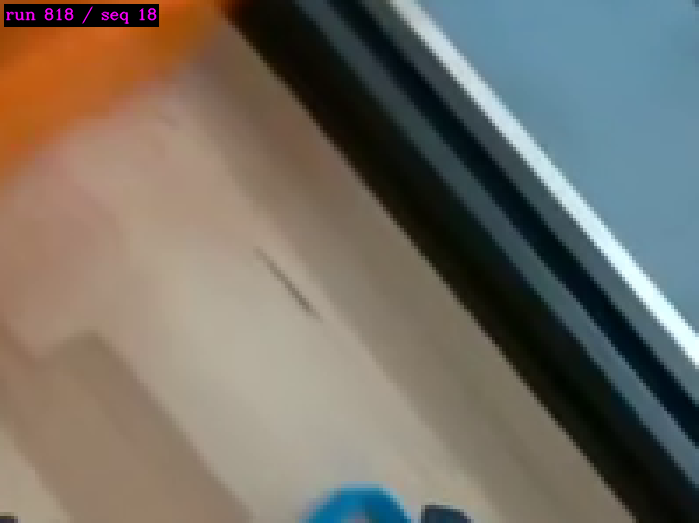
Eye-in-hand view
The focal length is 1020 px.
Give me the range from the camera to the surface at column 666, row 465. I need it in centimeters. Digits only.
21.4
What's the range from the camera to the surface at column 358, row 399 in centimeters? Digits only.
21.0
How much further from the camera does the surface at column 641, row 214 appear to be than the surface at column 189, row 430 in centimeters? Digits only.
92.4
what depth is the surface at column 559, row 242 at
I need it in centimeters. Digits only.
22.5
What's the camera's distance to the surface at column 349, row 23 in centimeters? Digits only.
22.9
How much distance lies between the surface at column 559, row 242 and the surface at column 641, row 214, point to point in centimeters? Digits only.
92.5
